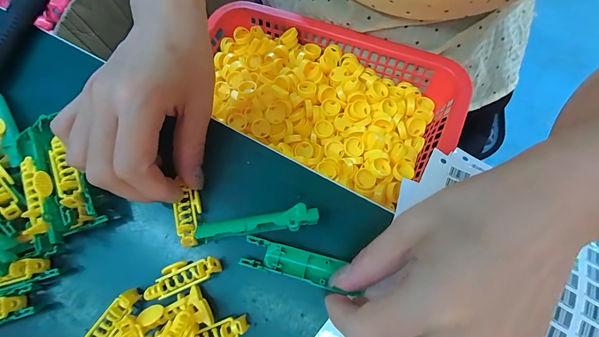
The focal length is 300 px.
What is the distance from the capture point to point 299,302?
19.5cm

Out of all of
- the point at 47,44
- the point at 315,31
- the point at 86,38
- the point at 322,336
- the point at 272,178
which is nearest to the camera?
the point at 322,336

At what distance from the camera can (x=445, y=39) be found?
29.7 cm

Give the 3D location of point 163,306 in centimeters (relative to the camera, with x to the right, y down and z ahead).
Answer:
(-8.2, 8.3, 18.3)

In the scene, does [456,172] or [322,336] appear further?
[456,172]

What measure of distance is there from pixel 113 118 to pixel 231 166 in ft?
0.26

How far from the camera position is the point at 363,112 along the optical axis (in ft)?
1.01

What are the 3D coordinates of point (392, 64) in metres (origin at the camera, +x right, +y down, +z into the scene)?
(0.096, -0.107, 0.316)

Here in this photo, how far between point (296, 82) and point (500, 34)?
0.22m

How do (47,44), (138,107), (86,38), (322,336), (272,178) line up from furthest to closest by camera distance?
1. (86,38)
2. (47,44)
3. (272,178)
4. (322,336)
5. (138,107)

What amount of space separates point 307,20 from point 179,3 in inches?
6.55

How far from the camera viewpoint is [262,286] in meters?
0.20

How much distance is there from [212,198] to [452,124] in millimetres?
216

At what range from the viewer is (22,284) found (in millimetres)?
190

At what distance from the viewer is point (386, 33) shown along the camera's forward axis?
303 millimetres

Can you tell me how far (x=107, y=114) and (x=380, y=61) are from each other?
257 millimetres

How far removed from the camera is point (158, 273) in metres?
0.20

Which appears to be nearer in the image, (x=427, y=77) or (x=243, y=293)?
(x=243, y=293)

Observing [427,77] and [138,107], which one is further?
[427,77]

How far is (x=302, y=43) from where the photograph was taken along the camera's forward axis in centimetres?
34.3

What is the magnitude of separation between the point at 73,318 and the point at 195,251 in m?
0.09

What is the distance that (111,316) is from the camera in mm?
186

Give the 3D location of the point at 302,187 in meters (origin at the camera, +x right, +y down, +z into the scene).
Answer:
(0.002, 0.013, 0.217)
